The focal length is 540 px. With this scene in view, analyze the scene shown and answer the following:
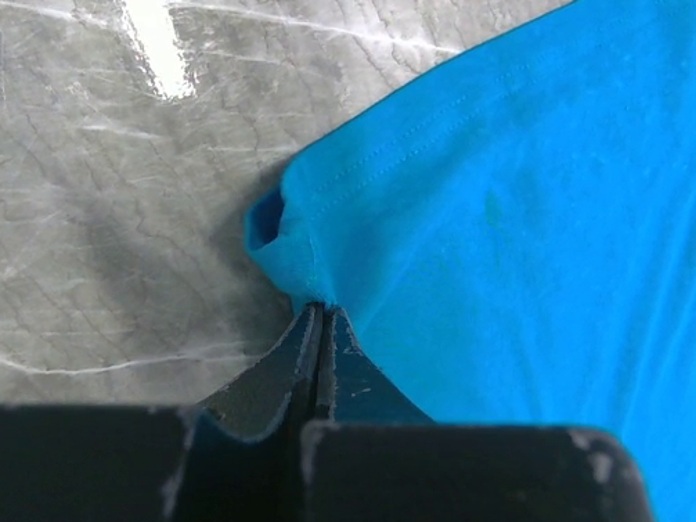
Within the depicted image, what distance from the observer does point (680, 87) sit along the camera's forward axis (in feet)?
0.781

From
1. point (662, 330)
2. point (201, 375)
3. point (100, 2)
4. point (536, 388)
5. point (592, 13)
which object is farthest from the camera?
point (662, 330)

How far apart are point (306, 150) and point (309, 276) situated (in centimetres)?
4.0

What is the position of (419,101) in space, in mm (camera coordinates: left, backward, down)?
(-24, -181, -53)

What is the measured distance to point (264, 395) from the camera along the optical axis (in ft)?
0.278

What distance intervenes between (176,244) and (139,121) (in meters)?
0.036

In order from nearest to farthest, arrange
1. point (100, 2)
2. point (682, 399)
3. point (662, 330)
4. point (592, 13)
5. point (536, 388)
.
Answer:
point (100, 2), point (592, 13), point (536, 388), point (662, 330), point (682, 399)

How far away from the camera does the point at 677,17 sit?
8.76 inches

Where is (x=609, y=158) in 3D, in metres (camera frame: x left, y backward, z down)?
(-0.113, -0.233, -0.044)

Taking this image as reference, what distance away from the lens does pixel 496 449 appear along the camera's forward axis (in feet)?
0.107

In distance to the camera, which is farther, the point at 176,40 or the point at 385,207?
the point at 385,207

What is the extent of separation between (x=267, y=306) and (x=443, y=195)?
0.243ft

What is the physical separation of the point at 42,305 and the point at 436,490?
14.5cm

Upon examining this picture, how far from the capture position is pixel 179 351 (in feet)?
0.555

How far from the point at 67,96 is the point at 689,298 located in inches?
12.18

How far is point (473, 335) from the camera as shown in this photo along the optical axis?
22.8 cm

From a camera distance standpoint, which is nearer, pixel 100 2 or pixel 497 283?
pixel 100 2

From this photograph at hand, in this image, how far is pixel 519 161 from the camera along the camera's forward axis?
21.0 cm

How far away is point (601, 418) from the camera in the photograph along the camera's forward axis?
29.1 centimetres

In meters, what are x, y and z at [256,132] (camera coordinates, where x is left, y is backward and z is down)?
(0.027, -0.159, -0.038)

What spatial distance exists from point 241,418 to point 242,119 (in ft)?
0.344

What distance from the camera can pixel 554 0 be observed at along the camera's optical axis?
19.4cm

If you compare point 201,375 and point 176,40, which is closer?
point 176,40
